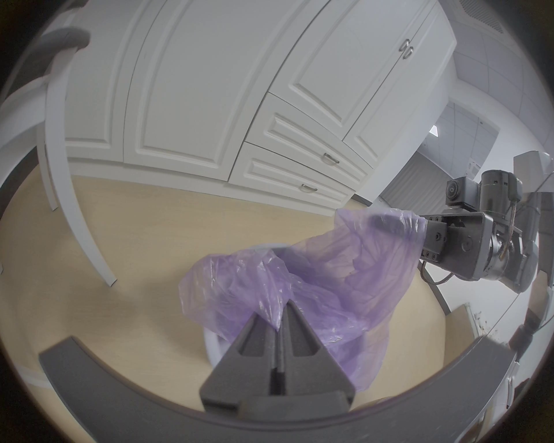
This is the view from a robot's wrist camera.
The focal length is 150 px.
depth reading for the point at (241, 181) - 59.8 cm
the point at (289, 206) distance from the point at (275, 204) - 8.9 cm
farther-by the point at (289, 206) vs the point at (201, 345) - 58.8 cm
the point at (399, 317) depth value - 62.1 cm
the point at (399, 317) to the point at (201, 345) dist - 99.2 cm
the point at (275, 204) camera distance - 78.3 cm
depth at the point at (297, 228) - 74.2 cm
